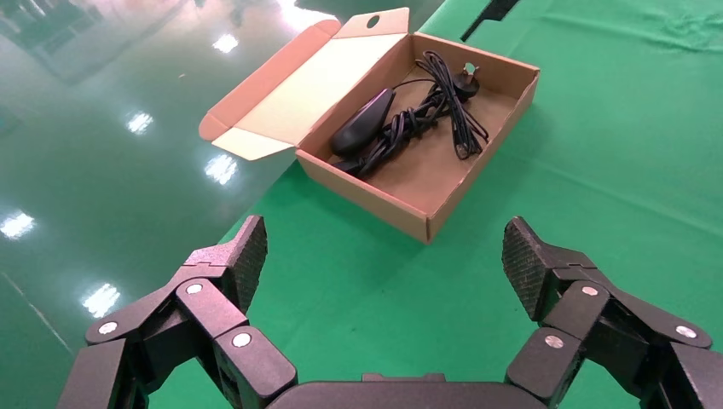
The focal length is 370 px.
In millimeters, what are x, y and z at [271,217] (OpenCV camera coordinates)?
(-110, 10, 451)

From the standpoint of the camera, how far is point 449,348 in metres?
0.34

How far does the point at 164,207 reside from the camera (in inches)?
19.57

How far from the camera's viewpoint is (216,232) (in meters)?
0.46

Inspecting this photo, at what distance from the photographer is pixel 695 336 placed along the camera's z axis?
0.09 meters

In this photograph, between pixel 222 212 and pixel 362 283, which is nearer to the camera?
pixel 362 283

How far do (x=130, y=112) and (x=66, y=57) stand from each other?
28.5cm

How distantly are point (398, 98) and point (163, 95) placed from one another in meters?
0.41

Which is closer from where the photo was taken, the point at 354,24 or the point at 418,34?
the point at 418,34

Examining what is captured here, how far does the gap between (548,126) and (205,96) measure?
20.39 inches

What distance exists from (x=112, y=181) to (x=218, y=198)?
18.7cm

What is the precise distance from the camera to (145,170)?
54.0cm

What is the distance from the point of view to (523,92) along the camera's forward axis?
0.43m

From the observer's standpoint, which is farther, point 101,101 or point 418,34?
point 101,101

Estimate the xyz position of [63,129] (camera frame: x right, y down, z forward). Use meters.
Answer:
(-0.511, -0.137, 0.629)

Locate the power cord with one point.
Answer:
[426,116]

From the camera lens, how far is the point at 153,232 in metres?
0.48

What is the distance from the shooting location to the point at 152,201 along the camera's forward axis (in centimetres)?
50.6
